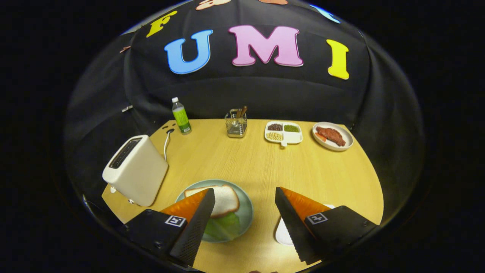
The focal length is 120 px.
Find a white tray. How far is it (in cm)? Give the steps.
Pixel: (292, 137)
Endpoints: (264, 132), (302, 136)
Span in the image = √((302 - 264)² + (136 - 132)²) = 38 px
True span ≈ 16.1 cm
Depth = focal length × true span / span in the image = 120 × 16.1 / 38 = 50.8 cm
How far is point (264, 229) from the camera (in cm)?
21.7
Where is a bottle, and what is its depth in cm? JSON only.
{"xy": [177, 108], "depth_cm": 50.9}
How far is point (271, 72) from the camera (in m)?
0.53
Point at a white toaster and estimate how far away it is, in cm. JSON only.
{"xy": [142, 163], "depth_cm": 25.0}
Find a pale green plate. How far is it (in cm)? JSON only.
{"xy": [244, 212], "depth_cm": 25.1}
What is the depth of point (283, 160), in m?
0.40
